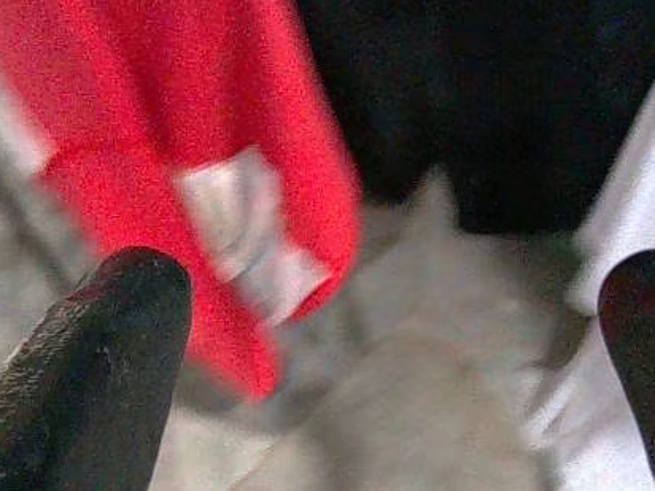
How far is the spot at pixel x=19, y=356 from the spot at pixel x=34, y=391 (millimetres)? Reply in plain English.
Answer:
I get 7 millimetres.
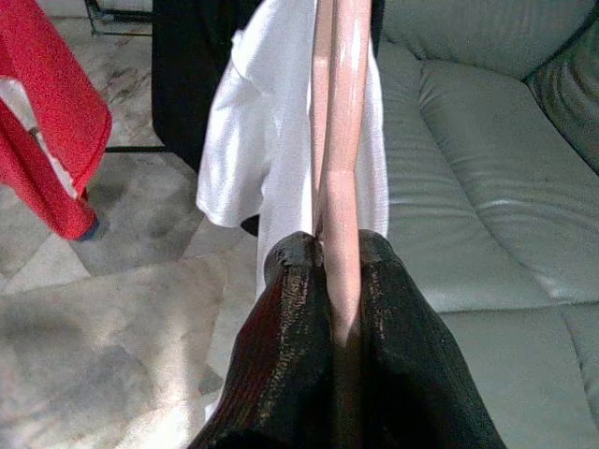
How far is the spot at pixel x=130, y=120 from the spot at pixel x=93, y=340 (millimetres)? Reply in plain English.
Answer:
I get 696 millimetres.
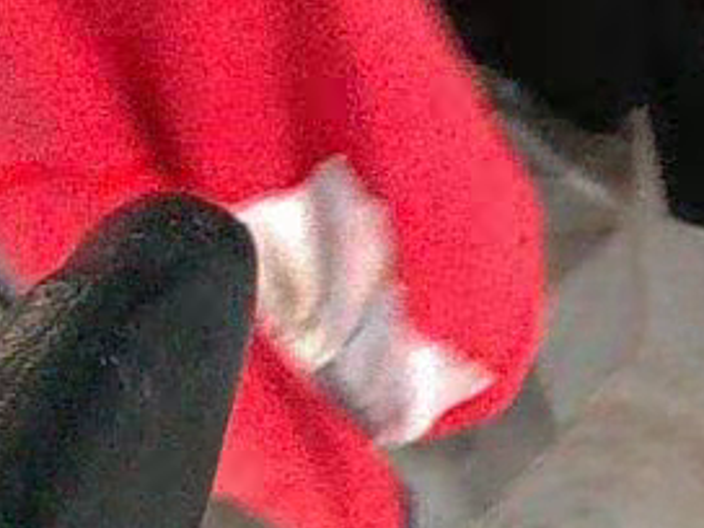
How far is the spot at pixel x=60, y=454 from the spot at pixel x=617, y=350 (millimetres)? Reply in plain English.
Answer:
I get 862 millimetres.
